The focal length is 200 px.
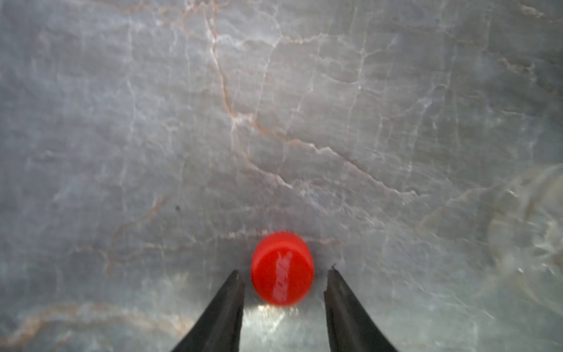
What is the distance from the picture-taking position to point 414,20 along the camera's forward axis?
0.306 ft

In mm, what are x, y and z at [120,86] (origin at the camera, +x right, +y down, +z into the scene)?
(-75, -36, 90)

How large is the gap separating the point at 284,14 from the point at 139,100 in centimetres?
7.6

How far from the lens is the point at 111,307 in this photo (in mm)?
96

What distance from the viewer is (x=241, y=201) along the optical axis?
0.312 ft

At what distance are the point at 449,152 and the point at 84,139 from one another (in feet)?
0.571

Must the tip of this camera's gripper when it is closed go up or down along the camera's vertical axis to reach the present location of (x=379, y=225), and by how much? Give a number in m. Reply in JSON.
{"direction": "up", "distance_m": 0.025}

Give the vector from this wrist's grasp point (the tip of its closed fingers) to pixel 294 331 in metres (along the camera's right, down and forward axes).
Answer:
(0.005, 0.025, 0.005)

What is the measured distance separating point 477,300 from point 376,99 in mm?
111

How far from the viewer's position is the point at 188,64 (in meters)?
0.091

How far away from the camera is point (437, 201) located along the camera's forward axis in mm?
99

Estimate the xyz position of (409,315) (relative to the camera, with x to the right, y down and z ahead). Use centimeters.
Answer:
(6.5, 6.9, 10.2)

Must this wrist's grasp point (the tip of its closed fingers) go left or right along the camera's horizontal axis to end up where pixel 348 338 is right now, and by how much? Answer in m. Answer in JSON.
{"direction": "right", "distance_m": 0.019}

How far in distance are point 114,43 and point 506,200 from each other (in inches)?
7.94

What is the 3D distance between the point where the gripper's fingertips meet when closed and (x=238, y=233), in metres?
0.032

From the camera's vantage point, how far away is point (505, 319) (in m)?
0.104

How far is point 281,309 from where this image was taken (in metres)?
0.099

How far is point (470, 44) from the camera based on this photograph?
0.312 ft

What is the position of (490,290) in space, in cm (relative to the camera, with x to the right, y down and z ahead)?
(10.8, 5.8, 10.3)

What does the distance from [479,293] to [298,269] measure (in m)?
0.099

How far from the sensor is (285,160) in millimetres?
95

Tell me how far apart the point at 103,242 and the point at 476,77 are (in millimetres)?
194
